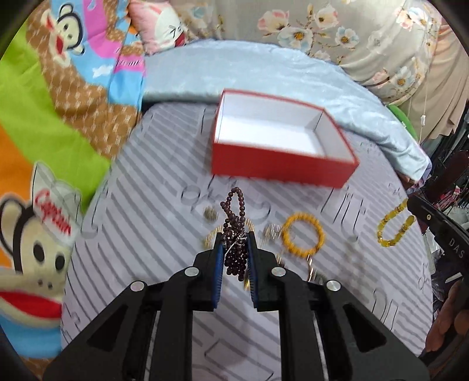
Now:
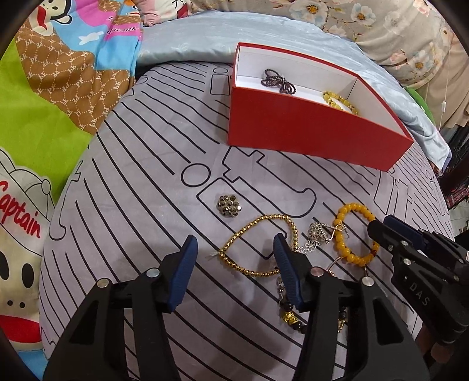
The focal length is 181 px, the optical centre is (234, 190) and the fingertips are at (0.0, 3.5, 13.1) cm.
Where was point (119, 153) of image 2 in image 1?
[137, 176]
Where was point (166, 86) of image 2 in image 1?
[168, 124]
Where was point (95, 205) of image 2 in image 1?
[121, 211]
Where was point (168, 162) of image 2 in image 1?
[172, 184]
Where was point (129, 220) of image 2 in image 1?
[147, 222]
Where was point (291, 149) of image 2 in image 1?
[258, 175]
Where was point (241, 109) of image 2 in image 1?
[220, 154]
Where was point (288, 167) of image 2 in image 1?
[253, 188]
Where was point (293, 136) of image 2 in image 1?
[258, 168]
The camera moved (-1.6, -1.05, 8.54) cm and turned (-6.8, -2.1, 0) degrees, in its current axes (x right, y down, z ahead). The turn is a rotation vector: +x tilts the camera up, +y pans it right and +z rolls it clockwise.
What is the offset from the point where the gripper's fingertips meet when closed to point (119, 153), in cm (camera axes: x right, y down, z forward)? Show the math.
In image 1: (137, 176)
Lens distortion: too large to triangulate
Estimated depth ≈ 15.9 cm
Right of the camera ≈ -12.1 cm
Down from the camera ≈ -3.9 cm
From the fingertips = (right, down, depth) - fingertips = (-12.1, -3.9, 15.9) - (0.0, 3.5, 13.1) = (-12.1, -7.4, 2.8) cm
Is that point where the fingertips would close? no
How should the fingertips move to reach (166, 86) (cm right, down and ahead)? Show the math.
In image 1: (168, 124)
Lens distortion: too large to triangulate
Estimated depth ≈ 23.1 cm
Right of the camera ≈ -10.4 cm
Down from the camera ≈ -15.9 cm
From the fingertips = (right, down, depth) - fingertips = (-10.4, -15.9, 23.1) - (0.0, 3.5, 13.1) = (-10.4, -19.4, 10.0) cm
Is that point where the fingertips would close? no
